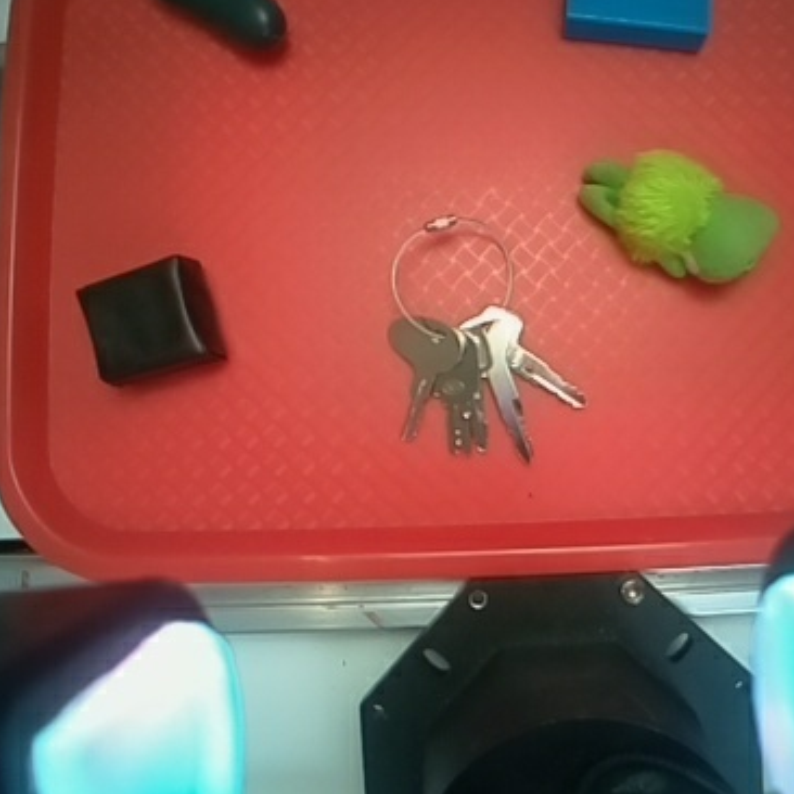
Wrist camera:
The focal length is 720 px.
[request] A guess about which side of the fuzzy green plush toy the squarish black block at <148, 317> is on turned out correct. Which side was guessed, right or left?
[reply] Left.
[request] If the image were cropped to keep only x < width / 2, would the fuzzy green plush toy be cut out?
[reply] Yes.
[request] If I want to set a napkin beside the squarish black block at <148, 317> on the side facing the blue block at <638, 7>, which side of the squarish black block at <148, 317> is that in the image, left or right?
[reply] Right.
